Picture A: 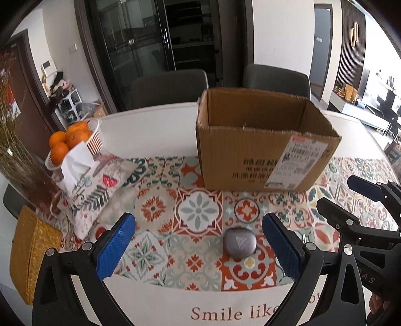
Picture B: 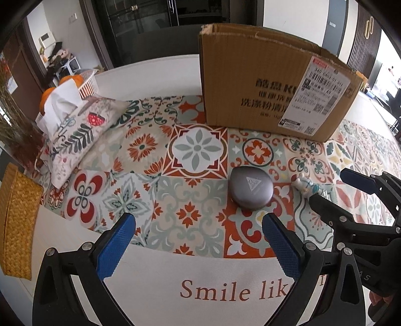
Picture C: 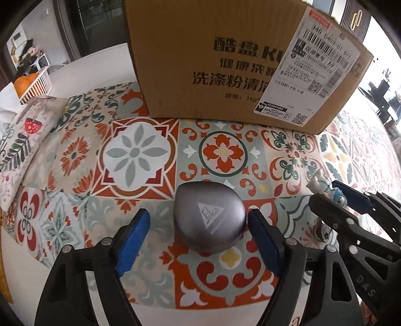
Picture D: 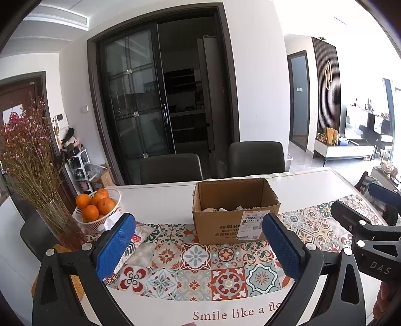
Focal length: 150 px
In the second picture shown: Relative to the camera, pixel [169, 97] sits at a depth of 12.2 inches.
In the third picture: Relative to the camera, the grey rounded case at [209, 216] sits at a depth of 4.0 inches.
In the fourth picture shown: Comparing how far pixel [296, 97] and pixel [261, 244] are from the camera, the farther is pixel [296, 97].
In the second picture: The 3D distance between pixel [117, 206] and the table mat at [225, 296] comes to 7.4 inches.
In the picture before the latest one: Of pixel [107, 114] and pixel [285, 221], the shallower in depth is pixel [285, 221].
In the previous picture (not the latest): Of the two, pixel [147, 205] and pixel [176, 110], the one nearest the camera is pixel [147, 205].
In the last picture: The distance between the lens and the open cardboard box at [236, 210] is 14.9 inches.
